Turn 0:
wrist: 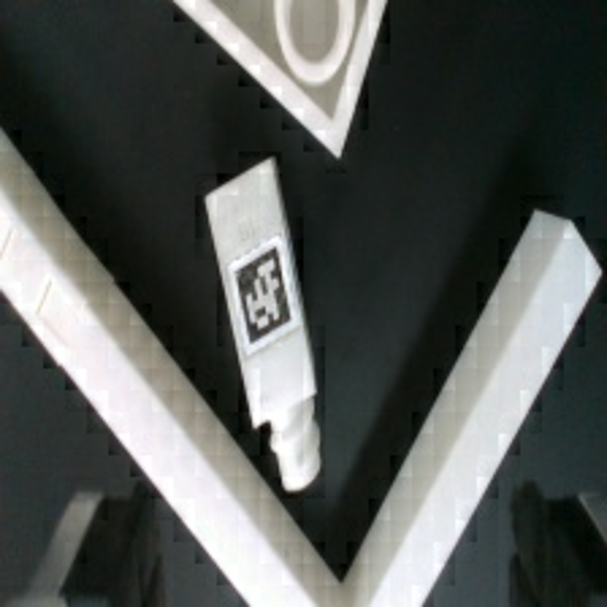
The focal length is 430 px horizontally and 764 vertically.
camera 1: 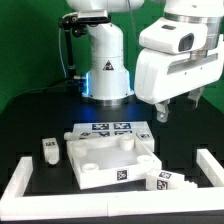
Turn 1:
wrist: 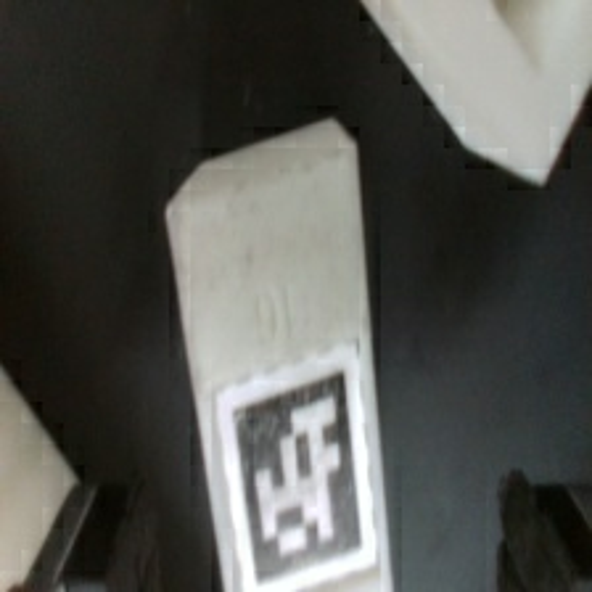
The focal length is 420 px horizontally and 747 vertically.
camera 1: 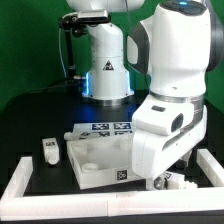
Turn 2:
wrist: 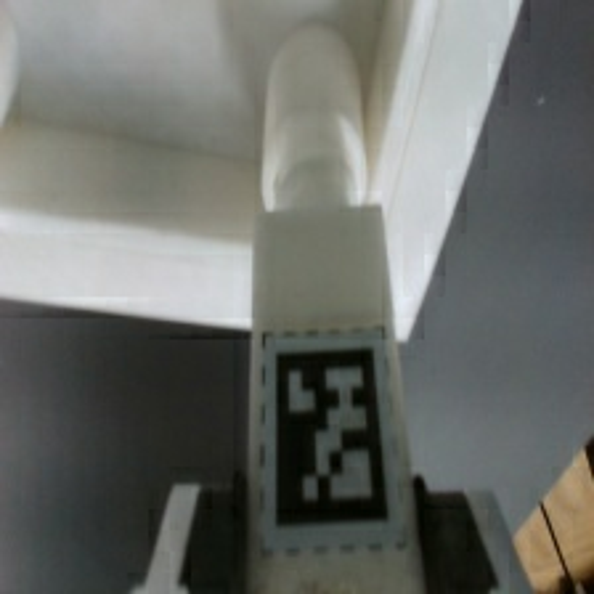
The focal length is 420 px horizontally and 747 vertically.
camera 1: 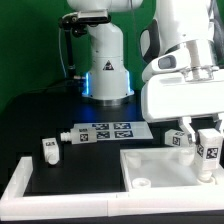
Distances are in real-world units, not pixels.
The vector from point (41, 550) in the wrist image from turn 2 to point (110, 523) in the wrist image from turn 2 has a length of 0.063 meters.
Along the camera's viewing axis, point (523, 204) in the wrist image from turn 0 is 0.214 meters out.
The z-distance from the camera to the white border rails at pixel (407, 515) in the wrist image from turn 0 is 0.207 meters.
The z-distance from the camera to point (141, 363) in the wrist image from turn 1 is 0.098 meters.
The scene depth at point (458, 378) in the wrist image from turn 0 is 0.215 meters.
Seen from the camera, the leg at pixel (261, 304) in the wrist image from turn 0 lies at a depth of 0.188 meters.
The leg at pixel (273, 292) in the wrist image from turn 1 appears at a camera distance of 0.067 meters.
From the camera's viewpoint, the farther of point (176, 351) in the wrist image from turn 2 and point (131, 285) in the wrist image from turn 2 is point (176, 351) in the wrist image from turn 2.
